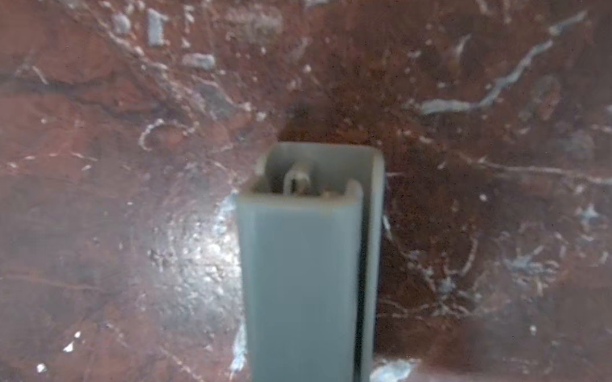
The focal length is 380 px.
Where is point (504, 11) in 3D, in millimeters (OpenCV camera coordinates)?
(42, -35, 79)

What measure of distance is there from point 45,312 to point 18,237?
24 millimetres

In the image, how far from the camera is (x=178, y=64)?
0.094 meters

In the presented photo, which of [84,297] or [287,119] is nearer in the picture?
[287,119]

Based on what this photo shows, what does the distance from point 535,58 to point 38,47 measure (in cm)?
11.6

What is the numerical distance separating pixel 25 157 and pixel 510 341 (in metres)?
0.139

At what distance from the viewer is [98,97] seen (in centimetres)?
10.0

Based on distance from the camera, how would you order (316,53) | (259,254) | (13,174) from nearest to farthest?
1. (259,254)
2. (316,53)
3. (13,174)

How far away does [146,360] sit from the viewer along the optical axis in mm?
123

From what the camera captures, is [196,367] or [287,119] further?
[196,367]

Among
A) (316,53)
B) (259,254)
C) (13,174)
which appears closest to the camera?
(259,254)

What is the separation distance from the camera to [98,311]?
12.0 centimetres

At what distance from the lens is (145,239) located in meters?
0.110

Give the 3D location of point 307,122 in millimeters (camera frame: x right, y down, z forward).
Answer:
(1, -15, 92)

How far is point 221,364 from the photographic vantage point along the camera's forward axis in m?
0.119

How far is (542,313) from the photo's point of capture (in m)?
0.096

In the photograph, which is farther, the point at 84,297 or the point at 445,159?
the point at 84,297

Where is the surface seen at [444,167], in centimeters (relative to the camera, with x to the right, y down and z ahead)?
(3.3, -0.5, 9.0)

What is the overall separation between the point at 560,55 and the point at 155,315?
12.3 cm

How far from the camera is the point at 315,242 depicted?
2.39 inches

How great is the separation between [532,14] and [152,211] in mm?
101

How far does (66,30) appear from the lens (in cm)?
9.6

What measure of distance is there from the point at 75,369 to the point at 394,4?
140 mm
